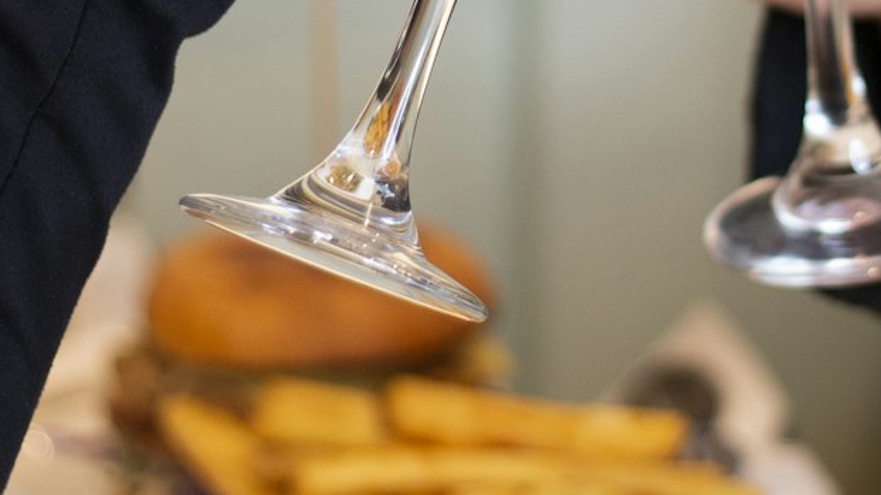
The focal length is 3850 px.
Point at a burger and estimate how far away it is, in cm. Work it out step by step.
Location: (271, 336)
Opposite edges: (109, 404), (488, 273)
Size in the image = √((488 − 109)² + (404 − 273)²) = 401 px
True size ≈ 12.4 cm
Distance from the camera = focal length × true size ÷ size in the image = 3850 × 12.4 ÷ 401 = 119.1 cm
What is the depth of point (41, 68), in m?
0.723
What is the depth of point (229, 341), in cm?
117.0
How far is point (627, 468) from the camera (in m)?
0.992
